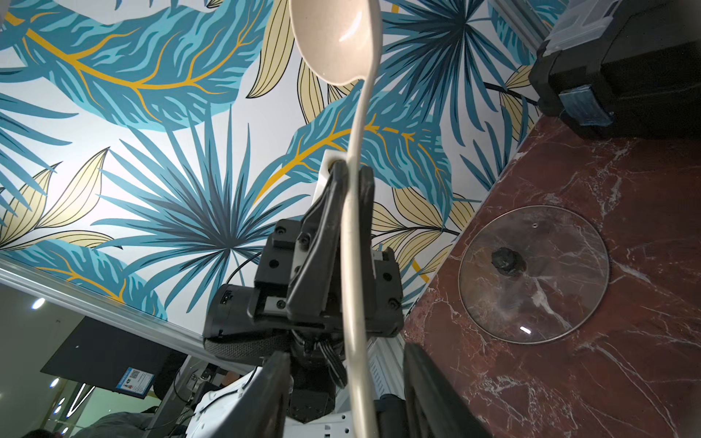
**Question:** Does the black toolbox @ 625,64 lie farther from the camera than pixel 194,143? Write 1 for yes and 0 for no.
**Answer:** 0

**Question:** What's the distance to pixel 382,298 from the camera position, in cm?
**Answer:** 16.1 cm

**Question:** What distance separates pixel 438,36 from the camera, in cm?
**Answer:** 54.7 cm

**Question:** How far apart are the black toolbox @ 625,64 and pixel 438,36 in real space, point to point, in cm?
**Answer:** 34.7 cm

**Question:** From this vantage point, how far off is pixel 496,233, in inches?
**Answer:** 20.7 in

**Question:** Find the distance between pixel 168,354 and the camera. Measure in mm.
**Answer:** 718 mm

